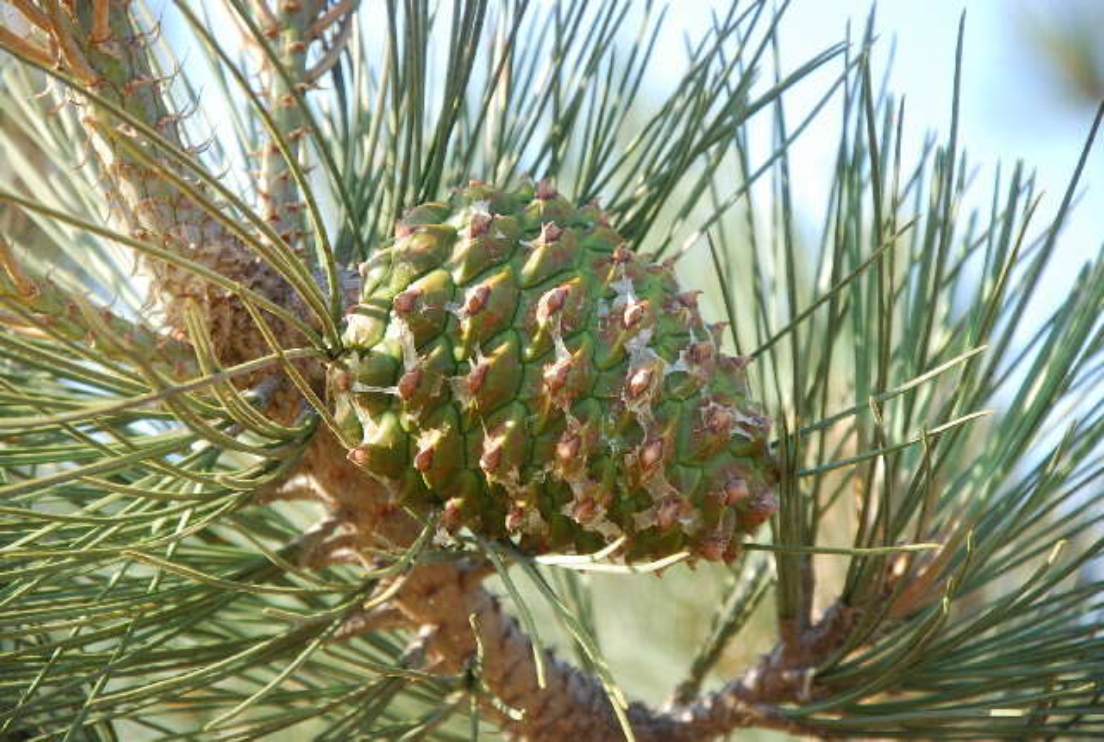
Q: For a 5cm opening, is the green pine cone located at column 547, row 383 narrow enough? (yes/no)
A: no
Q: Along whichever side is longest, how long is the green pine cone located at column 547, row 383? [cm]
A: Maybe 11.0cm.
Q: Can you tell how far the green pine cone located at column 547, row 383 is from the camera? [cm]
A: 44.3cm.
